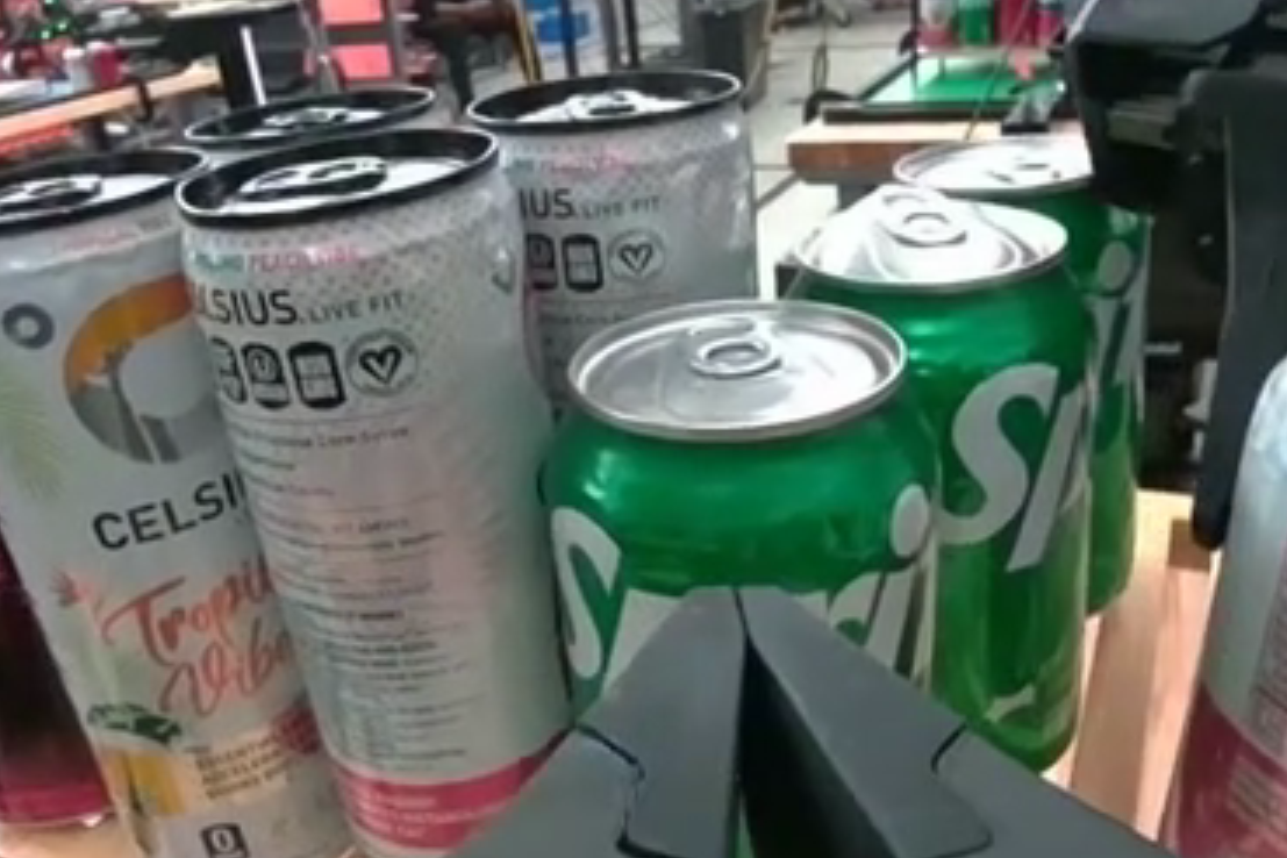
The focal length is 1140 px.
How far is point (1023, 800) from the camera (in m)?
0.065
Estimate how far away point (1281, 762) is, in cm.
16.6
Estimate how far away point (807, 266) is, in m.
0.217
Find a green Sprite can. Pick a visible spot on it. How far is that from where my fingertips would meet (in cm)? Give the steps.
Where the fingertips would meet: at (744, 643), depth ~ 11.0 cm
Green Sprite can: at (744, 469), depth ~ 16.2 cm
Ahead = object depth - fingertip depth = 16.2 - 11.0 = 5.2 cm
Right of the fingertips ~ 0.5 cm
Down from the fingertips ~ -1.6 cm
Distance = sqrt(ahead**2 + right**2 + down**2) = sqrt(5.2**2 + 0.5**2 + (-1.6)**2) = 5.5 cm
